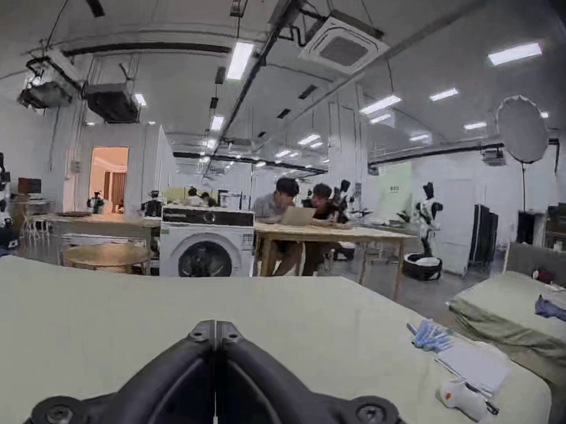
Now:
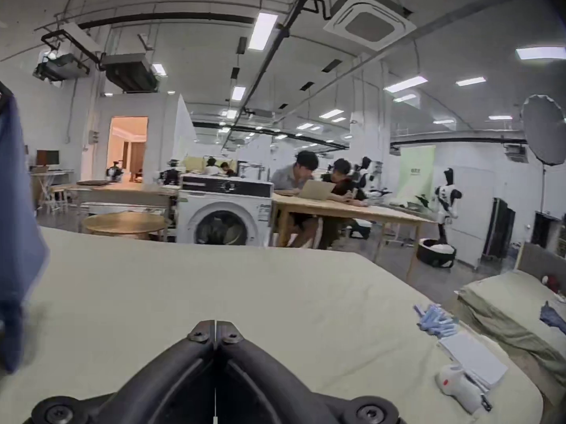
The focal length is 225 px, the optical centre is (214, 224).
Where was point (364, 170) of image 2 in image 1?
[343, 193]
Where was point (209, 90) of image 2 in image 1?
[188, 120]
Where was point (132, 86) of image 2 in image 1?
[113, 116]
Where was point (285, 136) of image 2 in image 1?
[264, 164]
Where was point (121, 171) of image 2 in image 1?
[102, 201]
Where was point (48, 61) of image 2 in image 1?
[32, 88]
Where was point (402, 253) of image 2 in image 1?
[387, 271]
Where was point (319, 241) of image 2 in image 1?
[304, 267]
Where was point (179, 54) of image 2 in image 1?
[159, 84]
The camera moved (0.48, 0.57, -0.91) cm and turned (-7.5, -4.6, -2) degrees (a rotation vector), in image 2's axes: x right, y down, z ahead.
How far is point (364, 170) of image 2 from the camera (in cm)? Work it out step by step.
Same point in image 1: (343, 193)
Lens distortion: too large to triangulate
Estimated depth ≈ 363.2 cm
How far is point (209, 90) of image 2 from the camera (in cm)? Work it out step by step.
Same point in image 1: (188, 120)
Lens distortion: too large to triangulate
Estimated depth ≈ 758.4 cm
